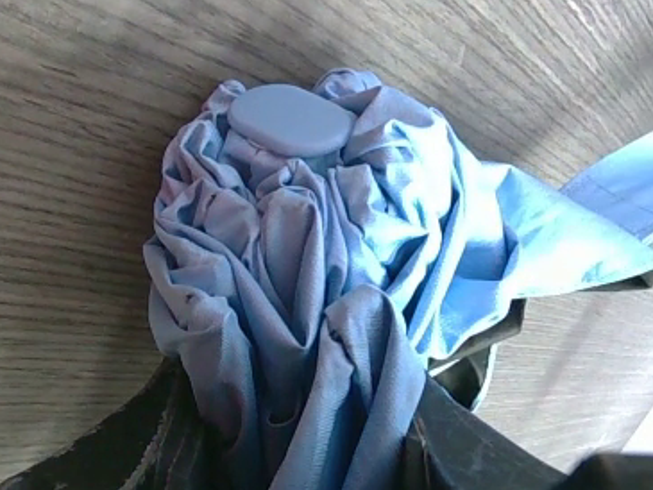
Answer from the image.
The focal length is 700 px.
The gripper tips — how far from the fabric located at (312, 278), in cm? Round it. 5 cm
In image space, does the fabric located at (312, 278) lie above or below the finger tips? above
